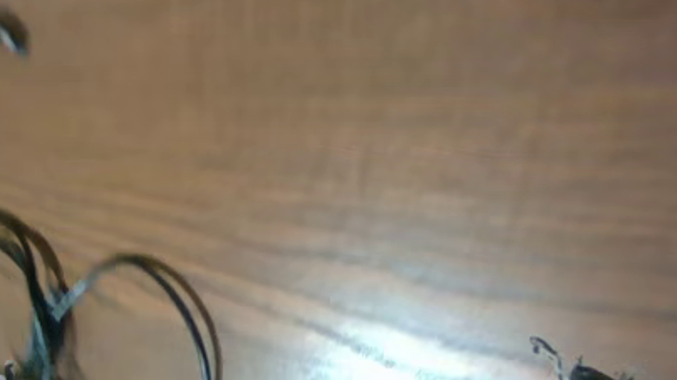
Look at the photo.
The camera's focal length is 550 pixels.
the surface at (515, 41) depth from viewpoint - 0.22 m
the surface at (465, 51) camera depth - 0.23 m
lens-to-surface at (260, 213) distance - 0.27 m
